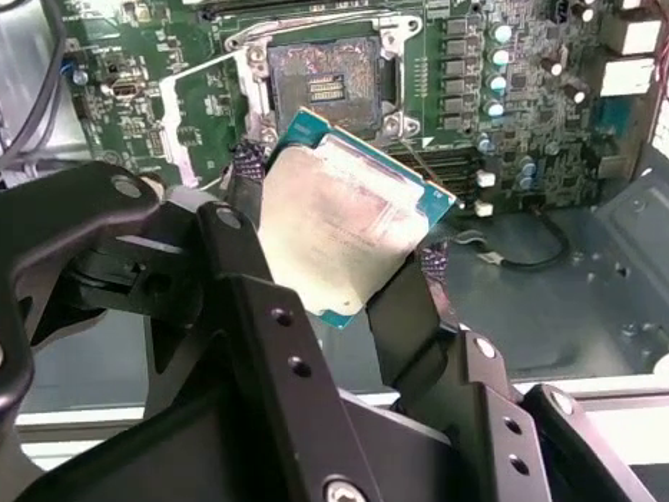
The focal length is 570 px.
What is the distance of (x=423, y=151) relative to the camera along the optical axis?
340mm

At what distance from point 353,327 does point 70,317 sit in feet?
0.661

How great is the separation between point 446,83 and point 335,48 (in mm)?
63

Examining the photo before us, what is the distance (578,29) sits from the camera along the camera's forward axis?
306mm

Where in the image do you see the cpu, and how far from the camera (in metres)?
(354, 221), 0.144 metres

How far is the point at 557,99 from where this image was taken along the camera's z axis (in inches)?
12.89

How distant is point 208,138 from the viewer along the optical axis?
328mm

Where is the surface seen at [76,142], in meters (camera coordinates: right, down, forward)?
(-0.160, -0.067, 0.341)

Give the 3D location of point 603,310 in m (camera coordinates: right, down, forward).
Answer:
(0.131, 0.029, 0.287)

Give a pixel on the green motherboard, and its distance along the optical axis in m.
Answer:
(545, 141), 0.341 m

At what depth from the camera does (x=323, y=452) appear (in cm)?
6.6

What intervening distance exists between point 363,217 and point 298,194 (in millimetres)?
17

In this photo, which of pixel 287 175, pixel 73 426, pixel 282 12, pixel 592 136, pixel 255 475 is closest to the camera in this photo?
pixel 255 475

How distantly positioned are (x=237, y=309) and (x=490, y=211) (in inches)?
11.11

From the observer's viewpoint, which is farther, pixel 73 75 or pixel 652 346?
pixel 73 75

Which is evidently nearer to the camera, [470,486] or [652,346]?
[470,486]

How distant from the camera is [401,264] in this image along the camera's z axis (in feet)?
0.490

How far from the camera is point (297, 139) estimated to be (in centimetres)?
13.4

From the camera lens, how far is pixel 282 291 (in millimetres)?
93
